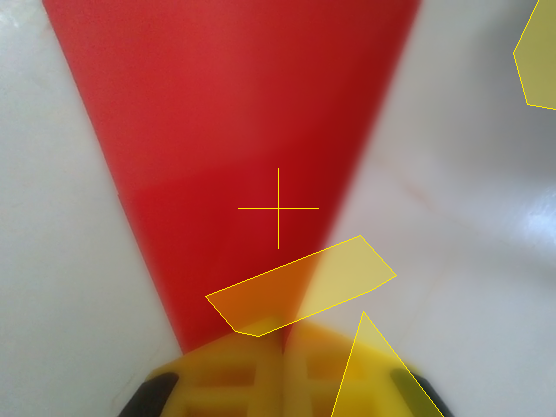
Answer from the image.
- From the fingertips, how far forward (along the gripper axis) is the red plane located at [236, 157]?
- 2.0 cm
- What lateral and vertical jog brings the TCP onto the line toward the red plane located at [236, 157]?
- left 1.3 cm, up 4.4 cm
